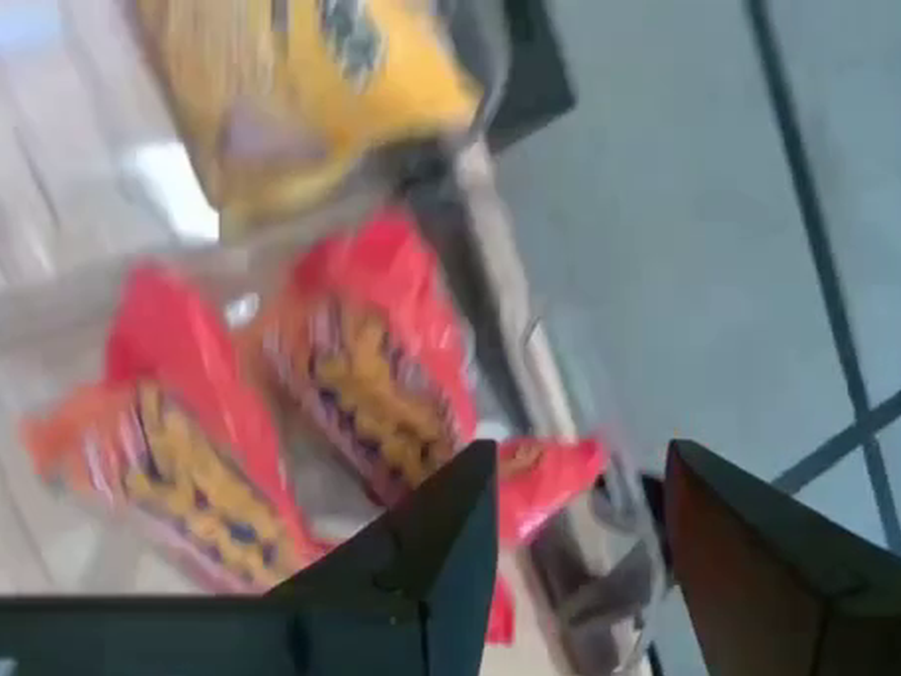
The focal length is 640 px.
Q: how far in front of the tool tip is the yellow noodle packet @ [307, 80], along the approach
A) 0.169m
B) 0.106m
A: B) 0.106m
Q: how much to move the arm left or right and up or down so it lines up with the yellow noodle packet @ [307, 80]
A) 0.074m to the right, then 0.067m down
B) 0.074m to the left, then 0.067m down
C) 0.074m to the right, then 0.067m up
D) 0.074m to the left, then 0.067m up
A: D) 0.074m to the left, then 0.067m up
